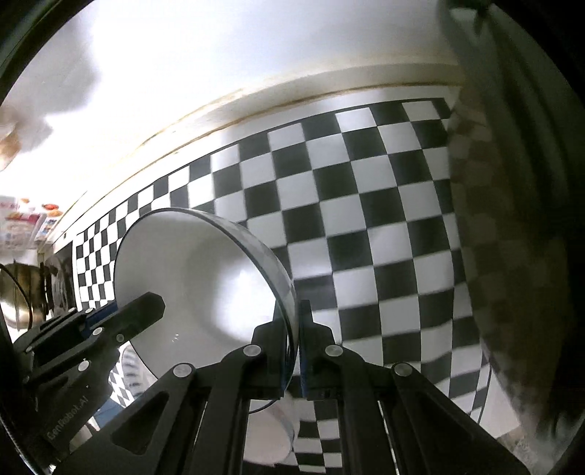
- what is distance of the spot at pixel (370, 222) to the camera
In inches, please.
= 10.6
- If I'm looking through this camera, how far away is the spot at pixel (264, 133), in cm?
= 31.5
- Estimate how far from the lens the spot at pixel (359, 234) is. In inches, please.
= 10.8
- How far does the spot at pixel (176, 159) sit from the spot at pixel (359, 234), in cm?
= 35.4
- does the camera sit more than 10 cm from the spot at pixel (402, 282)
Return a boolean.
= true
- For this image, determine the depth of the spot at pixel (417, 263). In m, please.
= 0.249
